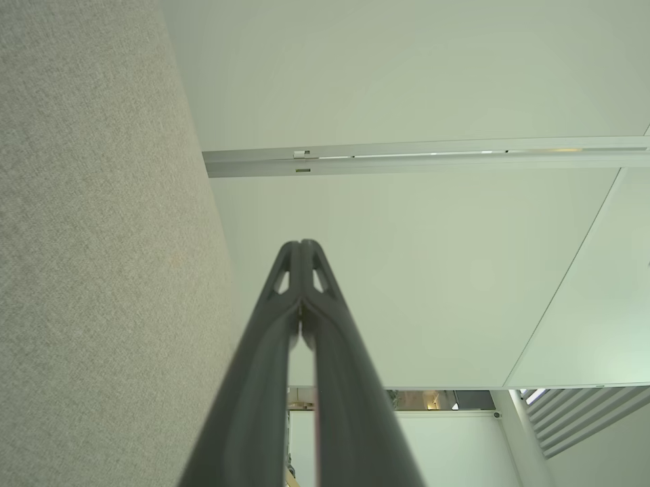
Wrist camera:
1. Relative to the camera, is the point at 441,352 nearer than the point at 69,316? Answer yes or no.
No
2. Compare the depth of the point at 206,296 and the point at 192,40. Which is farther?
The point at 192,40
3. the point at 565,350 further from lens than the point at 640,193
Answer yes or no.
Yes
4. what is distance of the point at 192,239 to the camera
34.4 centimeters
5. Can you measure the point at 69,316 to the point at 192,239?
17.6 centimeters
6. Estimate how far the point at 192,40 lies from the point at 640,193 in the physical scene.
101.7 centimeters
